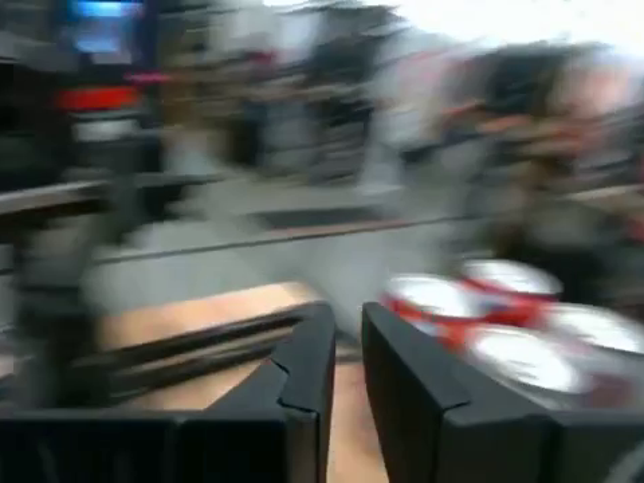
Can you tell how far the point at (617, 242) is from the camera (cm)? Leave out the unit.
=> 241
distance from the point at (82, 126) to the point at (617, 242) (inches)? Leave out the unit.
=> 109
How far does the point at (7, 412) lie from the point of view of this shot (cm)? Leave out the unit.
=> 43
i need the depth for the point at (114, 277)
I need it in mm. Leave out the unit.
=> 2291
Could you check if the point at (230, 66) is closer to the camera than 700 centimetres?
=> yes
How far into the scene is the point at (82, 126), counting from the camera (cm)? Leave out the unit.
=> 27
